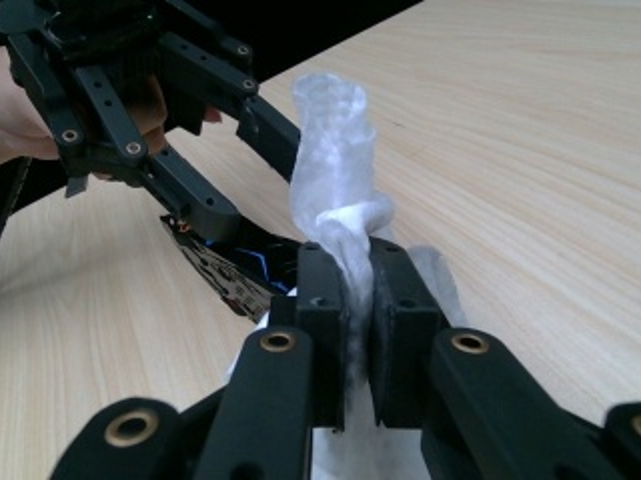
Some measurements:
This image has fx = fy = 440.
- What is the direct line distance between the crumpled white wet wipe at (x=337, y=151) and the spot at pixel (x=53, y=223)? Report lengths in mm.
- 386mm
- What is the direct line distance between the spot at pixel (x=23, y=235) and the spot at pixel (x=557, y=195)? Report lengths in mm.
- 438mm
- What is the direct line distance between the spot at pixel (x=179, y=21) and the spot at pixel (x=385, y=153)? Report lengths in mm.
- 169mm
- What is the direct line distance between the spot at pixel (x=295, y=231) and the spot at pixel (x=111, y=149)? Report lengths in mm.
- 137mm
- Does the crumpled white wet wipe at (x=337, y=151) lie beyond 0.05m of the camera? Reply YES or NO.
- YES
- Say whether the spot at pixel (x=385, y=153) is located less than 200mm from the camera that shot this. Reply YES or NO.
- NO
